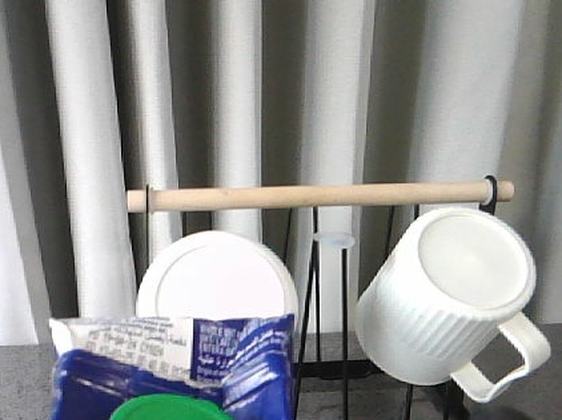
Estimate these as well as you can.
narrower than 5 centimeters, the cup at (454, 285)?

No

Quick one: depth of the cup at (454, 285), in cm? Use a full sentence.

The range from the camera to the cup at (454, 285) is 35.4 centimeters.

